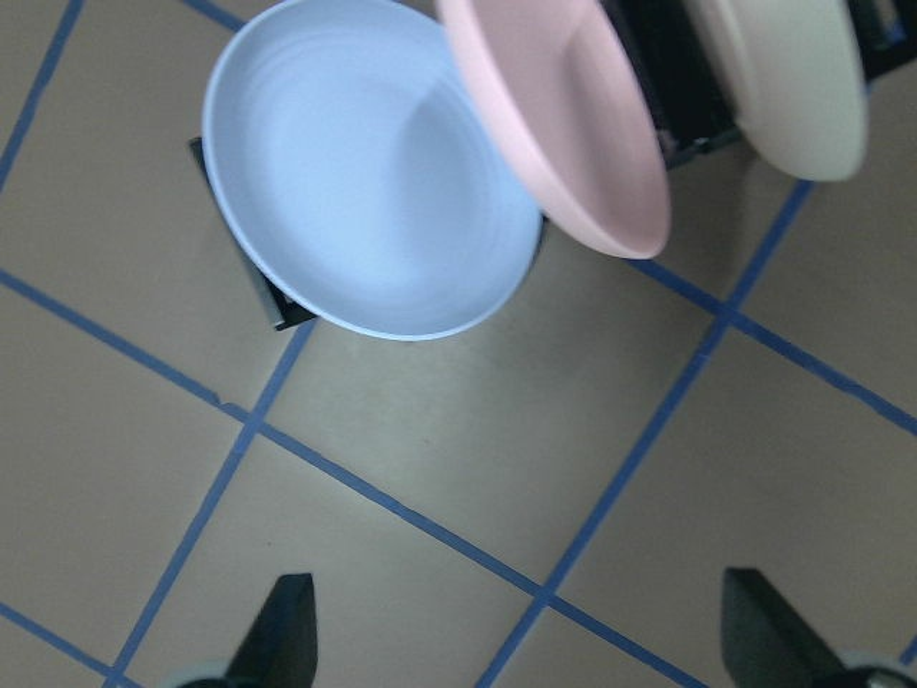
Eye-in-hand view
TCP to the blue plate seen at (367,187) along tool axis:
259 mm
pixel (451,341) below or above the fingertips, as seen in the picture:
above
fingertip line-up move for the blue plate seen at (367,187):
left 72 mm and up 126 mm
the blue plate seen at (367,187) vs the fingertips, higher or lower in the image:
higher
